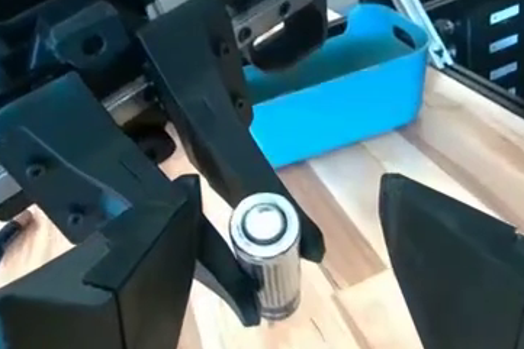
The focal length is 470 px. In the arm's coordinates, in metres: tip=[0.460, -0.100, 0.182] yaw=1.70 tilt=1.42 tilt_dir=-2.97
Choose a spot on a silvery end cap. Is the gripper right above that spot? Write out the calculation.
Silvery end cap: at (266, 223)
Going straight down, the gripper lands at: (297, 197)
Gap right in the picture ≈ -0.008 m
Gap up in the picture ≈ -0.006 m
Picture right, in the arm's axes = (cos(yaw), sin(yaw)) = (cos(1.70), sin(1.70)) = (-0.129, 0.992)
Picture up, in the arm's axes = (-sin(yaw), cos(yaw)) = (-0.992, -0.129)
Move = gap right · picture right + gap up · picture up = -0.008 · (-0.129, 0.992) + (-0.006) · (-0.992, -0.129) = (0.007, -0.007) m
New position = tip + move = (0.460, -0.100) + (0.007, -0.007) = (0.467, -0.107) m
Distance to move = √(0.007² + (-0.007)²) = 0.010 m
Lined up (within 0.02 m)? 0.010 < 0.02, so yes
